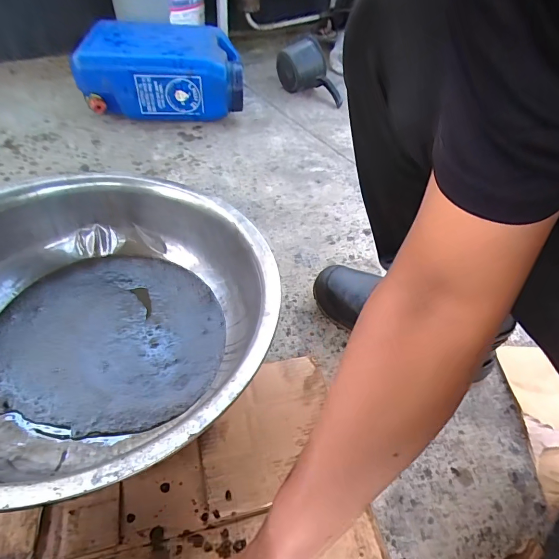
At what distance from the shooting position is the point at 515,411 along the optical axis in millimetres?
576

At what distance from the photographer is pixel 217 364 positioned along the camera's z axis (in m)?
0.574

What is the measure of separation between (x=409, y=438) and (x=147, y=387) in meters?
0.379

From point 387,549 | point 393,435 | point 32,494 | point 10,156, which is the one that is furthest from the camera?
point 10,156

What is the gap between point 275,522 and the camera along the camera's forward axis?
0.968 feet

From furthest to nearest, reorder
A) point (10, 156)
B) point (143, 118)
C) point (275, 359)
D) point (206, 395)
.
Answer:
point (143, 118)
point (10, 156)
point (275, 359)
point (206, 395)

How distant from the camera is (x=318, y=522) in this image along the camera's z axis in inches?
11.48

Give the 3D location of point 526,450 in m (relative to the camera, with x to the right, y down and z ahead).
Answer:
(0.346, 0.239, 0.536)

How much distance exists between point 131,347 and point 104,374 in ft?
0.169

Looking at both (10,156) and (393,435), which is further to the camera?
(10,156)

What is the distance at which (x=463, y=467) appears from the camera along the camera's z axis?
51.6 cm

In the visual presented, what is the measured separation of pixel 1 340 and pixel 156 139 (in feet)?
2.104

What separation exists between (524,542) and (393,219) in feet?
1.383

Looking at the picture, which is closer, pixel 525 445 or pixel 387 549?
pixel 387 549

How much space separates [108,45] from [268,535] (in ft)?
3.637

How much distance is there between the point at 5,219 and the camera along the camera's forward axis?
0.593 metres

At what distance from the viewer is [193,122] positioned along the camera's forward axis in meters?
1.065

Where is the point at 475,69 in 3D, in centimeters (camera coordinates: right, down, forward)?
(10.6, -11.3, 20.7)

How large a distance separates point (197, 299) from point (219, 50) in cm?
70.6

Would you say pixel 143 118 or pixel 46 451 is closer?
pixel 46 451

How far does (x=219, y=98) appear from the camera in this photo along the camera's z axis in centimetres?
103.2

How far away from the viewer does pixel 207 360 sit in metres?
0.575

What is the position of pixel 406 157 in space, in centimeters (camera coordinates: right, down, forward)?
(12.4, -11.9, 37.4)
